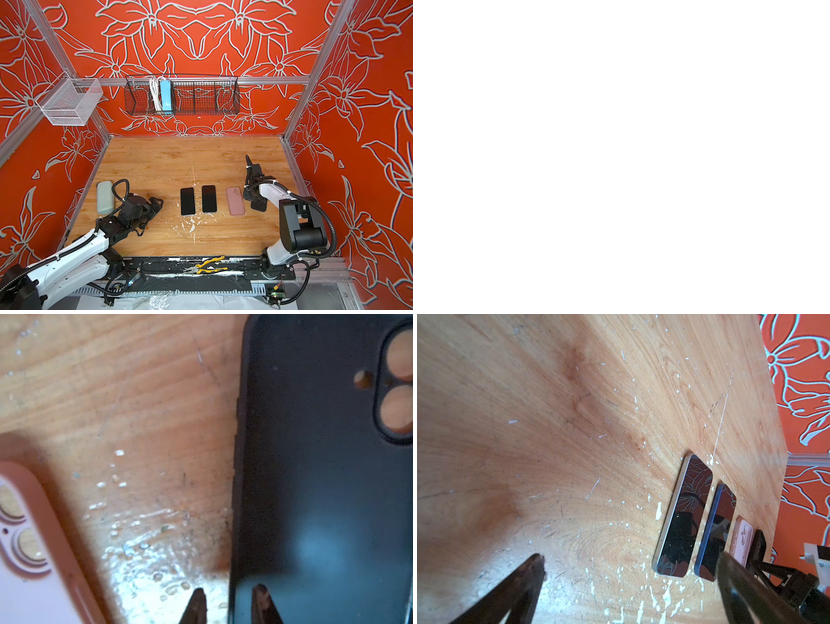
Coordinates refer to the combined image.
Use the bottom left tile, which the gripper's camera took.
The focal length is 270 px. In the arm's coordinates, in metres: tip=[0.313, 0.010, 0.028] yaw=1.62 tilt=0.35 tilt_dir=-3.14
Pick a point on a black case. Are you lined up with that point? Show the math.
Black case: pixel (333, 484)
Where the gripper would land: (232, 582)
Gap right in the image ≈ 0.039 m
Gap up in the image ≈ 0.036 m
Image right, in the arm's axes = (cos(yaw), sin(yaw)) = (cos(1.62), sin(1.62)) = (-0.049, 0.999)
Image up, in the arm's axes = (-sin(yaw), cos(yaw)) = (-0.999, -0.049)
Move = gap right × image right + gap up × image up = 0.039 × (-0.049, 0.999) + 0.036 × (-0.999, -0.049) = (-0.038, 0.037) m
Target = tip + move = (0.313, 0.010) + (-0.038, 0.037) = (0.275, 0.047) m
Length of the move = √((-0.038)² + 0.037²) = 0.053 m
Lined up (within 0.02 m)? 0.053 ≥ 0.02, so no
